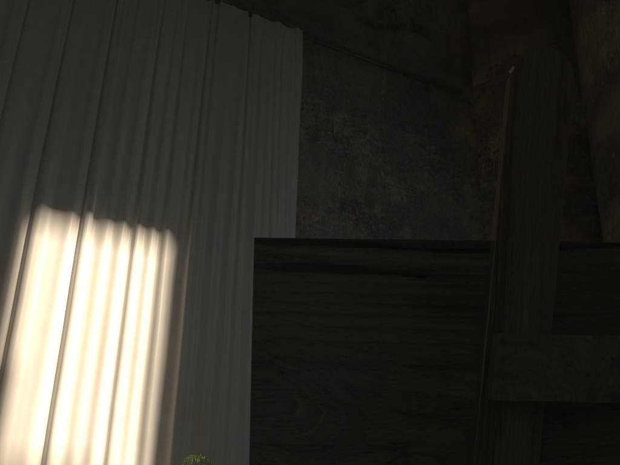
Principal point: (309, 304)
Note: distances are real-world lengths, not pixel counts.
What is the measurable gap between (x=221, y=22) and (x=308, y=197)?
10.5 feet

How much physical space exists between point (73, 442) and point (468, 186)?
321 inches

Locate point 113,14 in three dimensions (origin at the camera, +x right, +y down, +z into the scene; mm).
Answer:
(-2924, -4310, 7918)

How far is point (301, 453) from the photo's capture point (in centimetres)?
40

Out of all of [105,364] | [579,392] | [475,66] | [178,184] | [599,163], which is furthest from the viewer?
[475,66]

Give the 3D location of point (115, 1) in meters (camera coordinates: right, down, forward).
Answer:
(-2.92, -4.54, 7.97)

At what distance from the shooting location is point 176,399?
6.80 m

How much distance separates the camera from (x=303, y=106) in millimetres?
9169

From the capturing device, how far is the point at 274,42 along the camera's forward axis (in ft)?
29.8

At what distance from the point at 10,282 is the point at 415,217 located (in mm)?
6491

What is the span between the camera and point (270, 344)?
0.41 m

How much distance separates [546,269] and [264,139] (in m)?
8.51

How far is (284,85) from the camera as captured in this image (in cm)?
891

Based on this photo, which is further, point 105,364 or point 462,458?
point 105,364

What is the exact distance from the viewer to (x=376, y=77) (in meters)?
10.1

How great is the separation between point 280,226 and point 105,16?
3992 millimetres

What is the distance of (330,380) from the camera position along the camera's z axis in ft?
1.33

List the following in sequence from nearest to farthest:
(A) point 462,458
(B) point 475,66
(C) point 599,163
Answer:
(A) point 462,458 < (C) point 599,163 < (B) point 475,66

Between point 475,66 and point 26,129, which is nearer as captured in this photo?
point 26,129

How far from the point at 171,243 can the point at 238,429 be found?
271 cm

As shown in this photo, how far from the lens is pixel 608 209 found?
26.6ft

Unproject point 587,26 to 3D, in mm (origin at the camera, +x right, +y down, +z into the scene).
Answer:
(4589, -4607, 8814)

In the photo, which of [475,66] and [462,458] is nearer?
[462,458]
